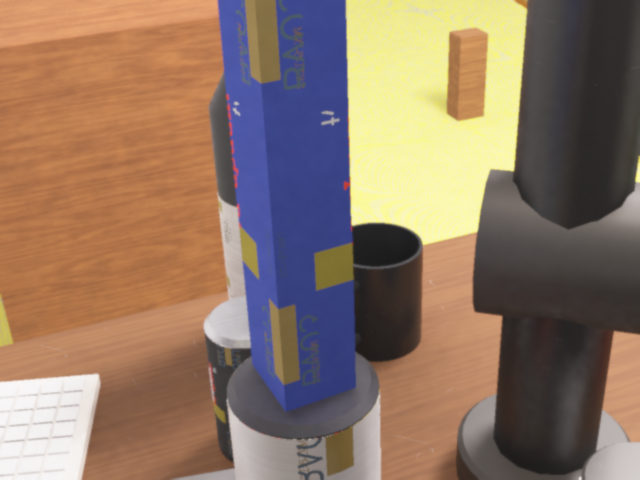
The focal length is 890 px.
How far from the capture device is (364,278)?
2.498ft

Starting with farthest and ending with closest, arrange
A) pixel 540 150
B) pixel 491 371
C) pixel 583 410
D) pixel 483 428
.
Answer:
pixel 491 371 → pixel 483 428 → pixel 583 410 → pixel 540 150

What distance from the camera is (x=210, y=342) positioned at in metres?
0.644

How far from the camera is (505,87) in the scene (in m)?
3.783

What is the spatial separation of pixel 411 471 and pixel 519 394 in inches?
4.89

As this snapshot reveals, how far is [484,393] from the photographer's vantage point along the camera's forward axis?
2.489ft

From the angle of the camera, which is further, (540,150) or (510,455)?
(510,455)

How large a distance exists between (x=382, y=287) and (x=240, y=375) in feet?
1.130

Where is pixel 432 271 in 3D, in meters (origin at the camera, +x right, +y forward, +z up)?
(0.118, 0.935, -0.033)

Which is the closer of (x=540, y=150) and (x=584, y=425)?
(x=540, y=150)

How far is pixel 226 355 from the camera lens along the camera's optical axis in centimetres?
63.7

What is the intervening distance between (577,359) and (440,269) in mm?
368

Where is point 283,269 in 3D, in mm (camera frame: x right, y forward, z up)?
(-15, 372, -12)

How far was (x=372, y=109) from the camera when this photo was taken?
362.1cm

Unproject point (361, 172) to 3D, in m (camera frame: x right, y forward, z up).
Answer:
(0.145, 3.099, 0.235)

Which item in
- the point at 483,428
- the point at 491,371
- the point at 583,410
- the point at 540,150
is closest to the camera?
the point at 540,150

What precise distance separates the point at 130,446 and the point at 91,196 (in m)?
1.377

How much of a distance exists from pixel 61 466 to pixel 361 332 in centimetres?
27.5

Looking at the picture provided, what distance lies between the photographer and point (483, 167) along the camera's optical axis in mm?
3095

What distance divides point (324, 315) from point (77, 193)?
170.7 cm

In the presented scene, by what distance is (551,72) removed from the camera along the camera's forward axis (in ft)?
1.652

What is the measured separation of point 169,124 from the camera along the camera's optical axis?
6.600ft
